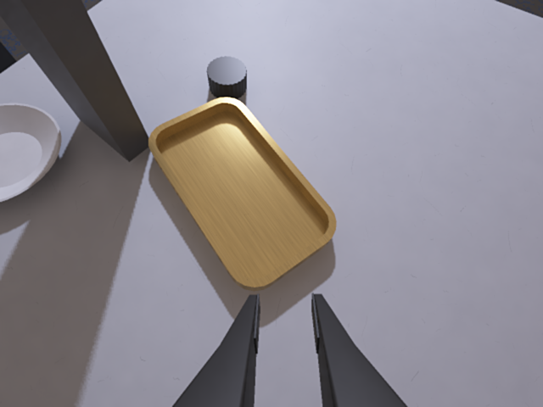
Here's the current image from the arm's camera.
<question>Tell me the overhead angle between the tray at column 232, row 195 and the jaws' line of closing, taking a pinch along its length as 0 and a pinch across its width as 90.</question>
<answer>55 degrees</answer>
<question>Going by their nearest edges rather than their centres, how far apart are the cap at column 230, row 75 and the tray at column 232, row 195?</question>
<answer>1.9 cm</answer>
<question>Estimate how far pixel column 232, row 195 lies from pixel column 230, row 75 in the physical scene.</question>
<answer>17.8 cm</answer>
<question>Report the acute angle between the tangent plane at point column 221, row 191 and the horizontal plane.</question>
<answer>0 degrees</answer>
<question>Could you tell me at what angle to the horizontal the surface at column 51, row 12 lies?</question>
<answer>90 degrees</answer>
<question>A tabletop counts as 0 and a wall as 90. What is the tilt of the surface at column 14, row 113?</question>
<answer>33 degrees</answer>
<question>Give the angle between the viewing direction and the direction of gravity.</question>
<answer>25 degrees</answer>
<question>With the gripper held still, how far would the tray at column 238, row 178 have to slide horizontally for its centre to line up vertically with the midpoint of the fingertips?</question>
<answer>16.3 cm</answer>
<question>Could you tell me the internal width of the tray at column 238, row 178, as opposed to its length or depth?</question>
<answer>12.0 cm</answer>
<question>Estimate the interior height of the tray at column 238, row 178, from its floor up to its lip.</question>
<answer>1.7 cm</answer>
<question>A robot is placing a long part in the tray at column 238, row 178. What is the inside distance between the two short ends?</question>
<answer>22.6 cm</answer>
